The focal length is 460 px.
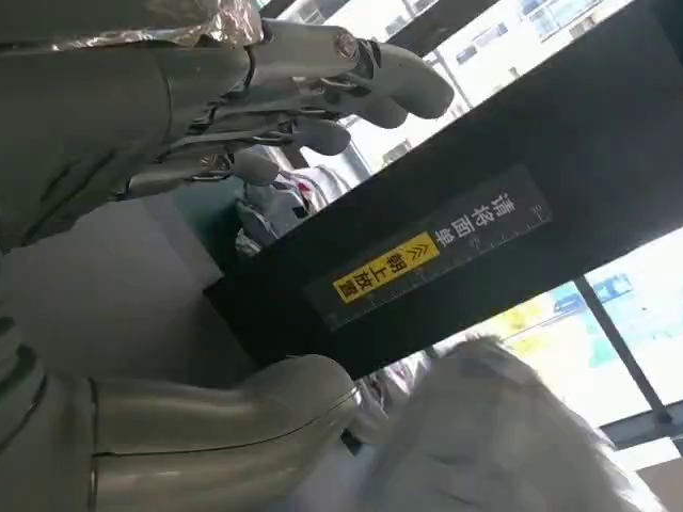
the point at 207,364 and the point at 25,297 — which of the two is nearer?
the point at 25,297

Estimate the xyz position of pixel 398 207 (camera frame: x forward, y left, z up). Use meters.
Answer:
(0.375, -0.046, 0.039)

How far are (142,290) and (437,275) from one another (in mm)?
253

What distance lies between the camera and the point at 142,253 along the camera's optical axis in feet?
1.363

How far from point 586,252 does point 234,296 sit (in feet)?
1.007

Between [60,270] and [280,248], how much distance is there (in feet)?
0.584

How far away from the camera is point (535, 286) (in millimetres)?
361

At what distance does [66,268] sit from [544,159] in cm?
36.3

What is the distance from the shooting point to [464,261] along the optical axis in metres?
0.373

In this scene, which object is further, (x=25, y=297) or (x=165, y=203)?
(x=165, y=203)

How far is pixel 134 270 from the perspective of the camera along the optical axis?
0.395m

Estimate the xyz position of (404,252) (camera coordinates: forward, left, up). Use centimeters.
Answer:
(38.5, -5.2, 0.3)

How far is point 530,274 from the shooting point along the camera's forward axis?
14.16 inches

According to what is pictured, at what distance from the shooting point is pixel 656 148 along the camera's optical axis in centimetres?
31.2

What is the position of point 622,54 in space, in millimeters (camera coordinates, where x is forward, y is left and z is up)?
(303, -182, 130)

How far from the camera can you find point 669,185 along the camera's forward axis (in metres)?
0.316

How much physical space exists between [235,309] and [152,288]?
8.5 centimetres

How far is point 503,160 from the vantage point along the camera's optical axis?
0.342 metres

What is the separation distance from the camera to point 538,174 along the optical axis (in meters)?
0.338

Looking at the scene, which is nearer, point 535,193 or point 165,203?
point 535,193

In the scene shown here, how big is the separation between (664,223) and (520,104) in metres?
0.129
